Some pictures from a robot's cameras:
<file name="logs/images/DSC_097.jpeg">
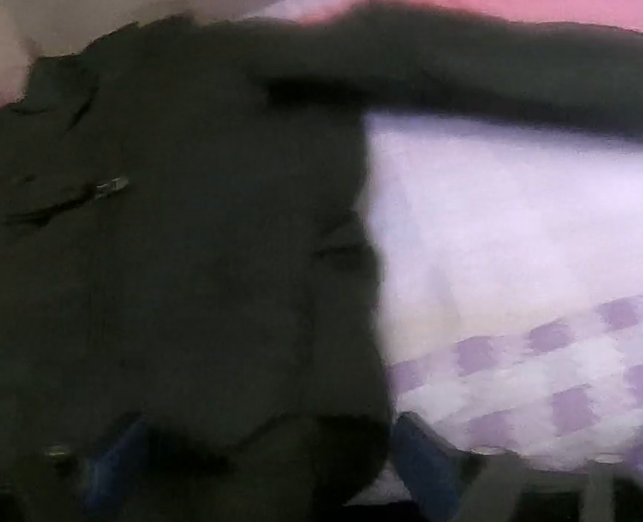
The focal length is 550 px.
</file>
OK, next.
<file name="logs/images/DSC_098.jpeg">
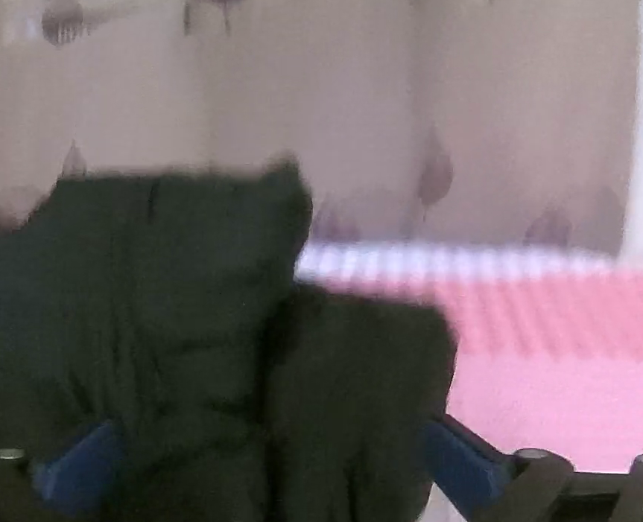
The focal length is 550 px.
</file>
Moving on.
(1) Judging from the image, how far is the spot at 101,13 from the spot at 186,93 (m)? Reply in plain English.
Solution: The distance separating the spot at 101,13 and the spot at 186,93 is roughly 0.170 metres.
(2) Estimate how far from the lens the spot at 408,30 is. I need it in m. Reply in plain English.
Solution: Relative to the camera, the spot at 408,30 sits at a depth of 0.554 metres.
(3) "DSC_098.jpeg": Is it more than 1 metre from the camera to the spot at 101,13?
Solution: no
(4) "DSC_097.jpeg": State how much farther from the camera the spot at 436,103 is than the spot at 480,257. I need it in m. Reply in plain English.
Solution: The depth of the spot at 436,103 exceeds that of the spot at 480,257 by 0.104 metres.
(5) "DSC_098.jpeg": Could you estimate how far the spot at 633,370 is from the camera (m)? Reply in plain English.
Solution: The camera depth at the spot at 633,370 is 0.397 metres.
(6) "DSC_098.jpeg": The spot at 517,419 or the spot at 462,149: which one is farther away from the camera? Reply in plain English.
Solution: Between the spot at 517,419 and the spot at 462,149, the object deeper in the scene is the spot at 462,149.
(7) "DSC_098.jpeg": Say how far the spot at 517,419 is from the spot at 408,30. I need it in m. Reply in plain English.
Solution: The spot at 517,419 and the spot at 408,30 are 0.406 metres apart.
